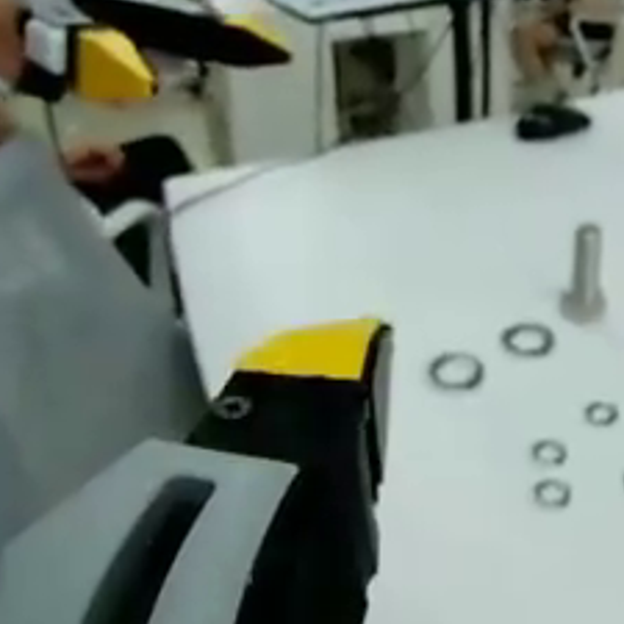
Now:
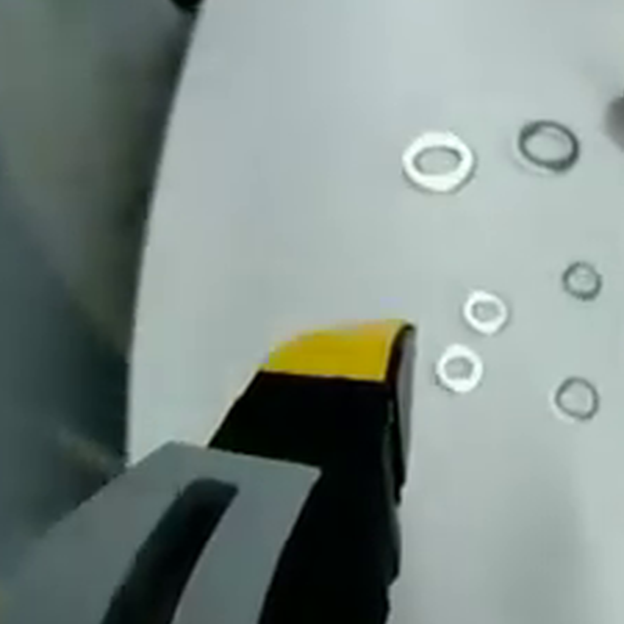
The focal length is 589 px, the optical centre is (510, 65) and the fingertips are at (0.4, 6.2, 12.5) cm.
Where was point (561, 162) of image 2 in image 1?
[541, 347]
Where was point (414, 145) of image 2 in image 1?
[424, 365]
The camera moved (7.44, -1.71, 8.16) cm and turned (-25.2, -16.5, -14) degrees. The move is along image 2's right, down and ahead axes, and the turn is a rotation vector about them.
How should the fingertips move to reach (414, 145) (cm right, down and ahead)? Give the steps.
Same point in image 1: (424, 365)
Lens distortion: too large to triangulate
Estimated depth ≈ 29.0 cm
Right of the camera = (x - centre x) × depth / focal length = (414 - 510) × 29.0 / 589 = -4.7 cm
Down from the camera = (y - centre y) × depth / focal length = (145 - 65) × 29.0 / 589 = 3.9 cm
Offset = (right, down, depth) - fingertips = (-4.7, 3.9, 29.0) - (0.4, 6.2, 12.5) = (-5.1, -2.3, 16.5) cm
Is that point where the fingertips would close? no
